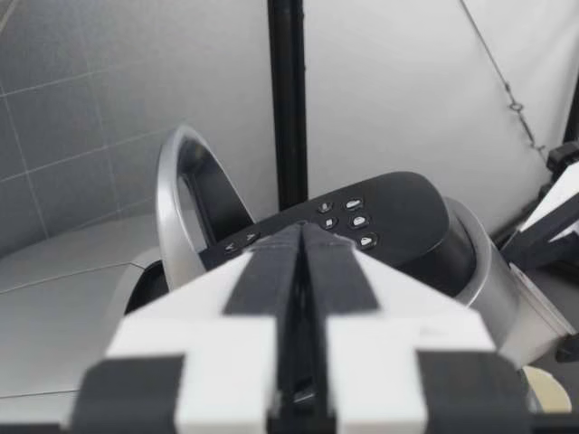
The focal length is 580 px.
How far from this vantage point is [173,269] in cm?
19.3

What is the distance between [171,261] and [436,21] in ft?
1.518

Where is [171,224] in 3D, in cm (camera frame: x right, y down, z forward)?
(-4.6, 0.4, 19.6)

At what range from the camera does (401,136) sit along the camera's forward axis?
1.949 feet

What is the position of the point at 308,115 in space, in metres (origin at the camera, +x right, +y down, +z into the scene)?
(0.000, -0.081, 0.475)

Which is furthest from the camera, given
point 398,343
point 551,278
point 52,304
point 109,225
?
point 551,278

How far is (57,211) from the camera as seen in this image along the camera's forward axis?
0.361 metres

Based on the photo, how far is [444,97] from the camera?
2.059 feet

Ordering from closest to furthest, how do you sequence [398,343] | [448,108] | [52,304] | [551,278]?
[398,343], [52,304], [448,108], [551,278]

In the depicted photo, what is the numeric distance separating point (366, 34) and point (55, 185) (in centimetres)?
28.8

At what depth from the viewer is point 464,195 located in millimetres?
741

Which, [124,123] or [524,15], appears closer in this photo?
[124,123]

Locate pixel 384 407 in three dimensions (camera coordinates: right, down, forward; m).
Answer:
(0.007, 0.018, 0.054)

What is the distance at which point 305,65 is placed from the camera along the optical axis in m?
0.449

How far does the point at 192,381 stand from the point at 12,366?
23.5 centimetres

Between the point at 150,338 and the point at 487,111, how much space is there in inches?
27.57

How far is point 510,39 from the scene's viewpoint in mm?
685

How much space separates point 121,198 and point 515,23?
0.515m

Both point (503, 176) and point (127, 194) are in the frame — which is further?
point (503, 176)

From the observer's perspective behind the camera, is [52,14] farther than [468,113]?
No

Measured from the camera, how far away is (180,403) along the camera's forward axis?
2.12 inches

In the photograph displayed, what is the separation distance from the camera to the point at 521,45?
710 millimetres

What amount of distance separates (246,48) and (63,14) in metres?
0.135
